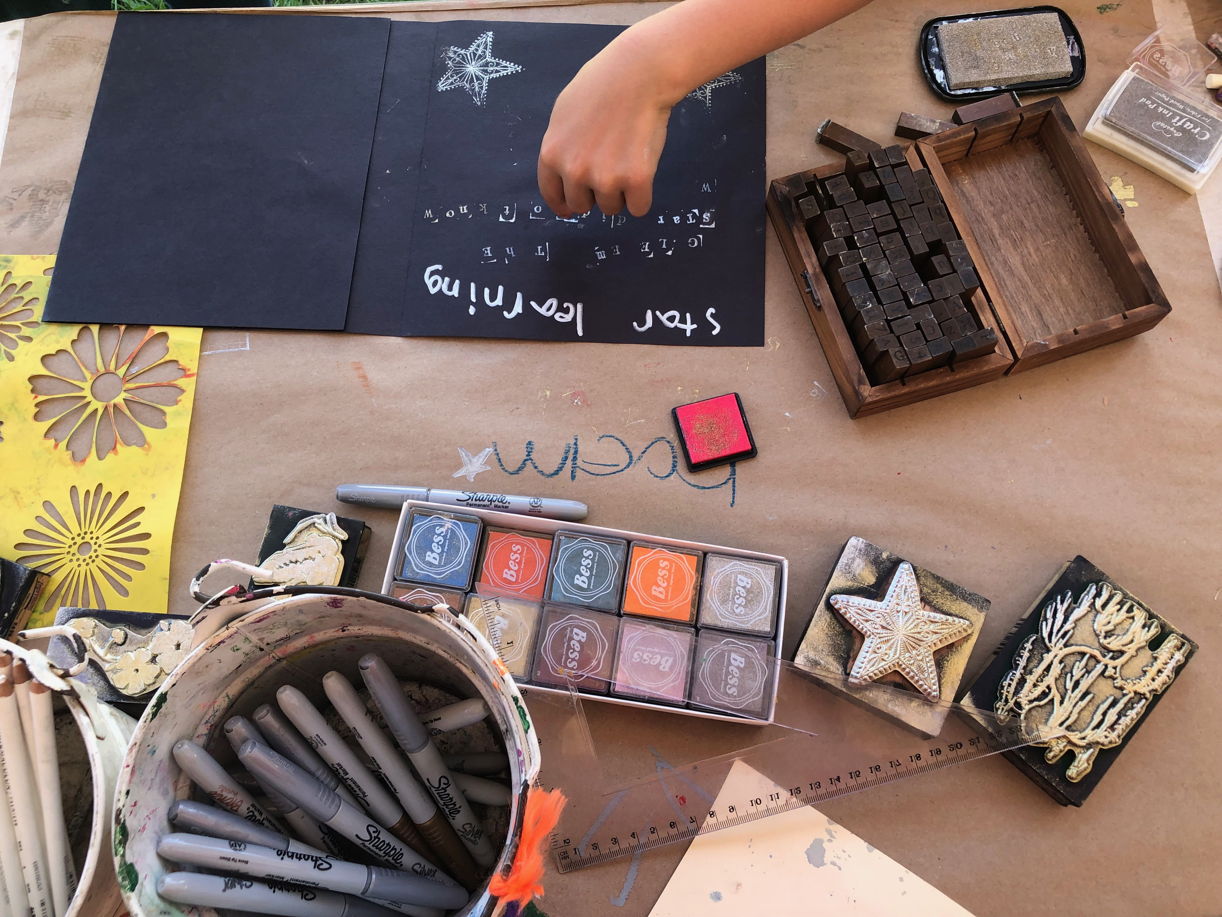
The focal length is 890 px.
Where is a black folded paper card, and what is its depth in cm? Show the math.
Location: (428, 176)
Endpoints: (81, 166), (760, 220)
Size in the image = √((760 - 81)² + (220 - 166)²) = 681 px
Physical size ≈ 40.7 cm
Distance = focal length × physical size / size in the image = 890 × 40.7 / 681 = 53.2 cm
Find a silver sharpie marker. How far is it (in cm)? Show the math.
Location: (460, 499)
Endpoints: (335, 492), (587, 509)
Size in the image = √((587 - 335)² + (509 - 492)²) = 253 px
Physical size ≈ 13.5 cm
Distance = focal length × physical size / size in the image = 890 × 13.5 / 253 = 47.5 cm
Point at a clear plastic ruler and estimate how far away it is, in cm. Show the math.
Location: (780, 750)
Endpoints: (545, 786), (1055, 735)
Size in the image = √((1055 - 545)² + (786 - 735)²) = 513 px
Physical size ≈ 25.4 cm
Distance = focal length × physical size / size in the image = 890 × 25.4 / 513 = 44.1 cm
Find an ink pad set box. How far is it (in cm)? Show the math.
Location: (602, 608)
Endpoints: (394, 549), (779, 656)
Size in the image = √((779 - 394)² + (656 - 549)²) = 400 px
Physical size ≈ 20.2 cm
Distance = focal length × physical size / size in the image = 890 × 20.2 / 400 = 44.9 cm
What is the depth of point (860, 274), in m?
0.476
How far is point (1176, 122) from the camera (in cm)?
52.3
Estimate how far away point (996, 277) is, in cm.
50.5
